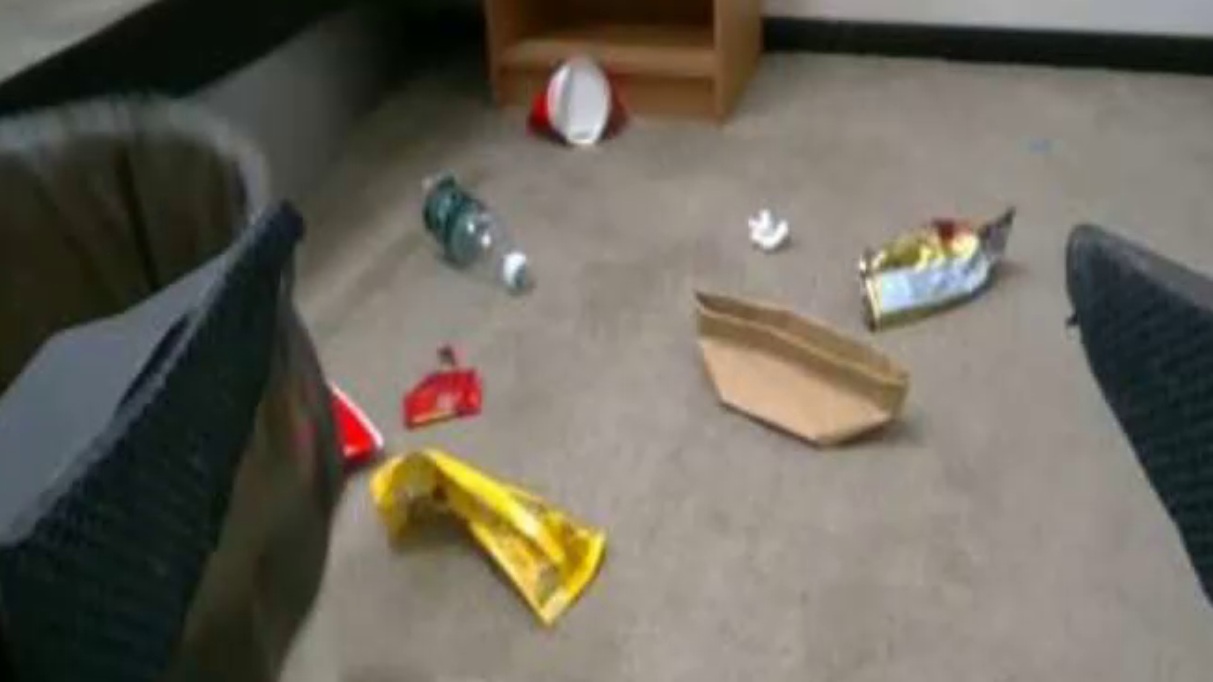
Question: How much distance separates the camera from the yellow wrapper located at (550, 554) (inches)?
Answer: 26.0 in.

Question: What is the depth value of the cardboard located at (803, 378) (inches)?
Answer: 31.8 in.

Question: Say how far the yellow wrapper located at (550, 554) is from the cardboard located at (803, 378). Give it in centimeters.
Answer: 27.3 cm.

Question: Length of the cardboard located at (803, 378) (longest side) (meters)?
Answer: 0.189 m.

